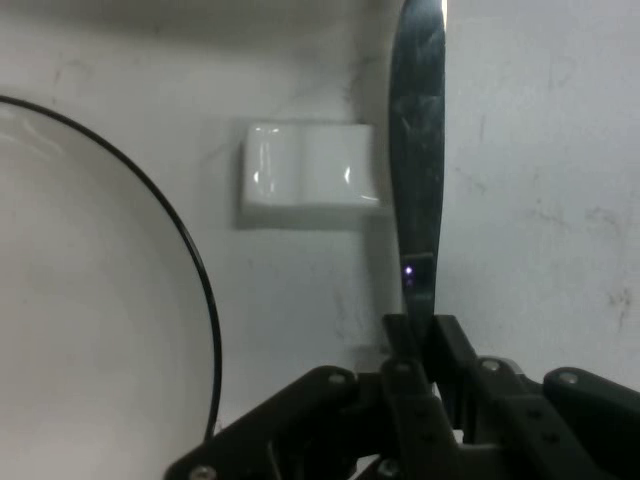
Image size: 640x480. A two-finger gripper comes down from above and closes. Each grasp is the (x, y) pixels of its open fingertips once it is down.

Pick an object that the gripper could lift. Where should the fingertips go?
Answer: [[174, 302], [251, 284]]

